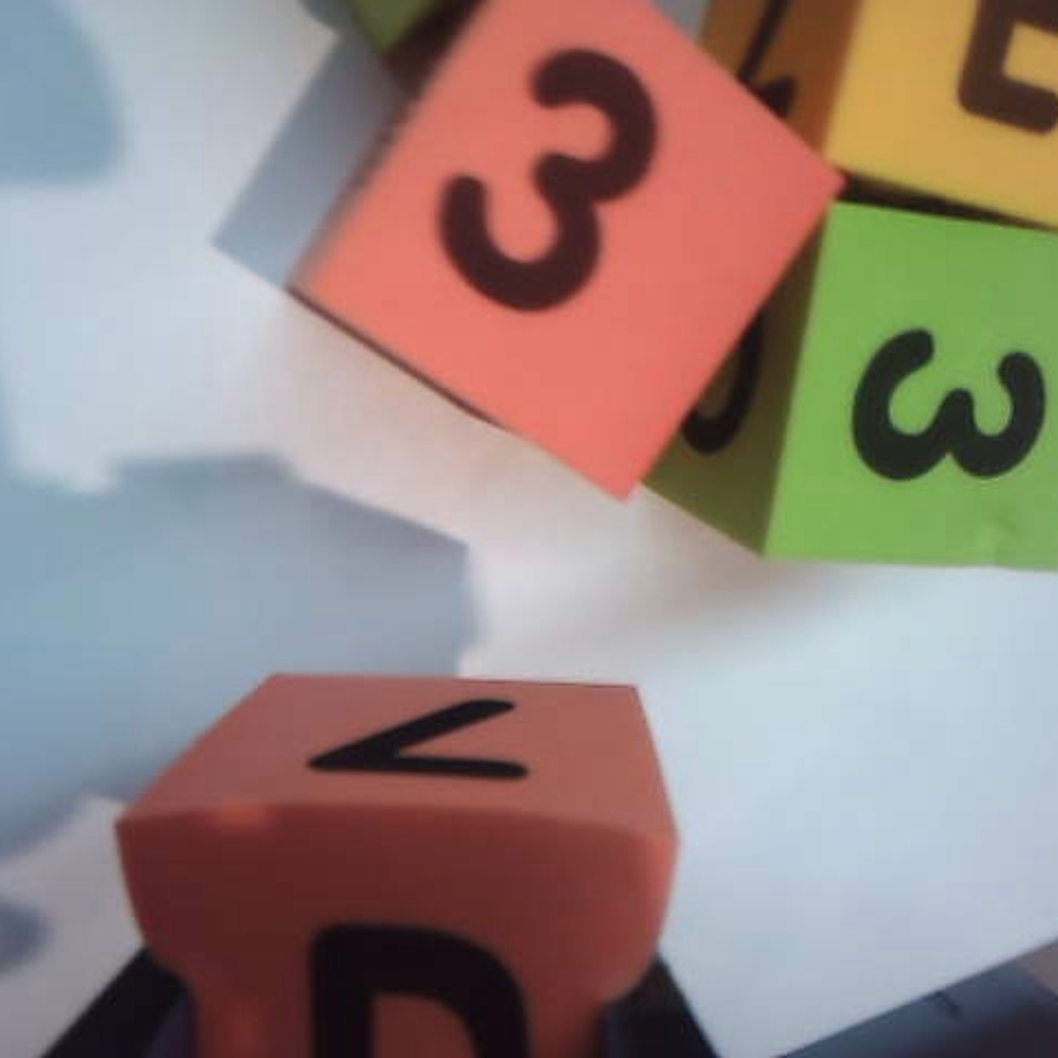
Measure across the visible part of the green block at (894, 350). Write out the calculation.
True size: about 4.8 cm
Edges: (864, 558), (915, 213)
Size in the image = sqrt((915 - 864)^2 + (558 - 213)^2) = 349 px
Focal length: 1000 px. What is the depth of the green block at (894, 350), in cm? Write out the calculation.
Depth = focal length * true size / size in the image = 1000 * 4.8 / 349 = 13.8 cm
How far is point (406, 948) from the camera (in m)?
0.082
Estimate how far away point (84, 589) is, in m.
0.170
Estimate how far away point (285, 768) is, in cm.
9.3
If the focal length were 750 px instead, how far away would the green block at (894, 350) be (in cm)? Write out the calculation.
Depth = focal length * true size / size in the image = 750 * 4.8 / 349 = 10.3 cm
